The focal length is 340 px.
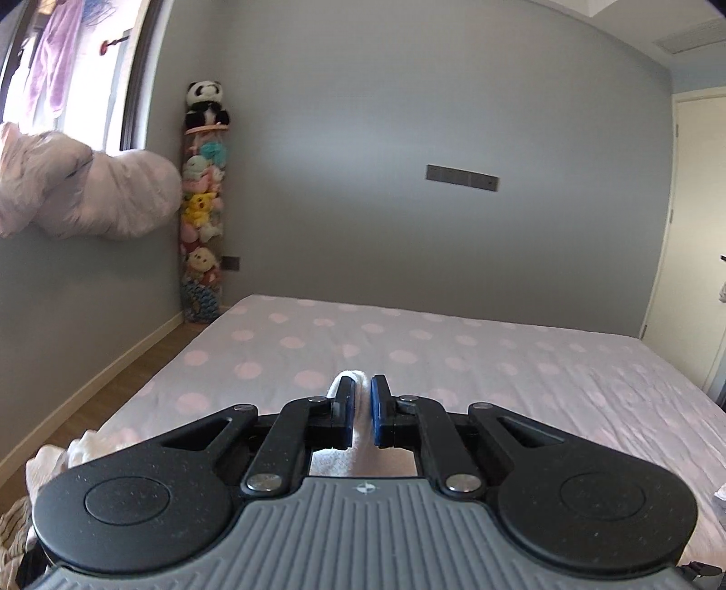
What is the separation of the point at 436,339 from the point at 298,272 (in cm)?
122.5

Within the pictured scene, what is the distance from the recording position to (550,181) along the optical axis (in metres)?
1.768

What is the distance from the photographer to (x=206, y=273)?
188.3cm

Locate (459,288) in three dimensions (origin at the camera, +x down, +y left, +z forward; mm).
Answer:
(-81, -575, 1992)

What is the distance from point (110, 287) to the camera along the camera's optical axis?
4.139 ft

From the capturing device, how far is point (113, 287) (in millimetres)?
1284

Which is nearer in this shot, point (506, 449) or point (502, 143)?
point (506, 449)

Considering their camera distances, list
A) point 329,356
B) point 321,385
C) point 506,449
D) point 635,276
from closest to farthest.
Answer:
point 506,449, point 321,385, point 329,356, point 635,276

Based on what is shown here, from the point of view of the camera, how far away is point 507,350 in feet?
3.341

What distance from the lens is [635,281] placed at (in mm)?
1902

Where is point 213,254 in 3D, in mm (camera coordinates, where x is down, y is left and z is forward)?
(-295, 930, 1925)

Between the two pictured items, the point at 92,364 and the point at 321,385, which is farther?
the point at 92,364

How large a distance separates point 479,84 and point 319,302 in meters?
1.603

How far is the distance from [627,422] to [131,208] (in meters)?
1.954

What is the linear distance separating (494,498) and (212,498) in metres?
0.056

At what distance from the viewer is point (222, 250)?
6.676ft

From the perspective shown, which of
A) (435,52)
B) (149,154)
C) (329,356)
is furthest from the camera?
(435,52)

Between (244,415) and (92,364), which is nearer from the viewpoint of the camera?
(244,415)

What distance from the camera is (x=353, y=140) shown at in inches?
70.32

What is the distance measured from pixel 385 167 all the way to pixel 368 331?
117.7 cm

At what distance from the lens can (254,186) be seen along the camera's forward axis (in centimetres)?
188.8

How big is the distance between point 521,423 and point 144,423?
2.198 feet

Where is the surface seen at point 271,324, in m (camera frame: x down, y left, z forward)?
(0.069, 0.290, 1.025)
